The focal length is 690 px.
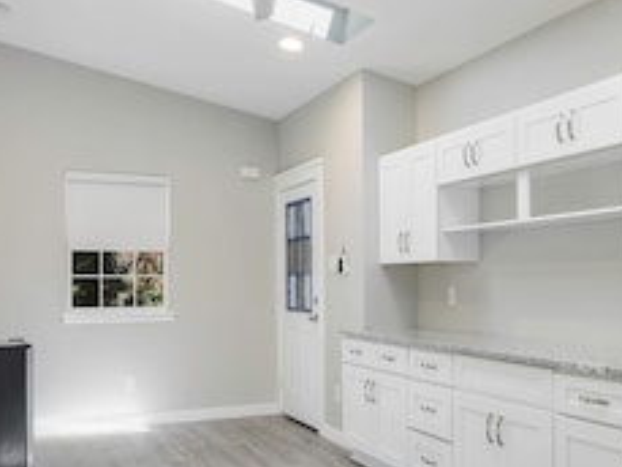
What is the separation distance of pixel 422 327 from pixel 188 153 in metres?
2.66

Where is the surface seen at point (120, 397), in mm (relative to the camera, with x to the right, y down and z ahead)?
(-1630, 1433, 5934)

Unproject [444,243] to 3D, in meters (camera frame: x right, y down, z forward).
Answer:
(0.83, 0.07, 4.30)

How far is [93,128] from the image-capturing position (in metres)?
6.01

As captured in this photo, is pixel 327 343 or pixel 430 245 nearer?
pixel 430 245

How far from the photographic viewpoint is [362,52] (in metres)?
4.76

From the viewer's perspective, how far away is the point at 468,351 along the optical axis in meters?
3.44

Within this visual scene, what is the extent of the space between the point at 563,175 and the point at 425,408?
1.49m

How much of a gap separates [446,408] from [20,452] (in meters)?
2.74

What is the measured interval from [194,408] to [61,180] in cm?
227

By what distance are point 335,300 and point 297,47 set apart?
1.87m

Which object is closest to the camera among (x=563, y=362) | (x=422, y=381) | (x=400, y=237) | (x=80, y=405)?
(x=563, y=362)

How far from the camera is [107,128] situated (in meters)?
6.05

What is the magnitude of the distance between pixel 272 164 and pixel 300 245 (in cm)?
94

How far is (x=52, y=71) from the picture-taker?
592 centimetres

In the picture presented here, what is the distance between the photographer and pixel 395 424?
13.4ft

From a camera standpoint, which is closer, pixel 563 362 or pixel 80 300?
pixel 563 362

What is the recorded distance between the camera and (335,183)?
539cm

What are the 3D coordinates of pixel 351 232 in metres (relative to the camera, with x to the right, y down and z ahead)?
(0.31, 0.01, 5.12)

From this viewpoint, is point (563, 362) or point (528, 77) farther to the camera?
point (528, 77)

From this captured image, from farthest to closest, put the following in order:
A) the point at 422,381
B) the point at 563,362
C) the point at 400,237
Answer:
the point at 400,237 > the point at 422,381 > the point at 563,362

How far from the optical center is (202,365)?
6.19 meters

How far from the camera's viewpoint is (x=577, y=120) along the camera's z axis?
10.4 ft
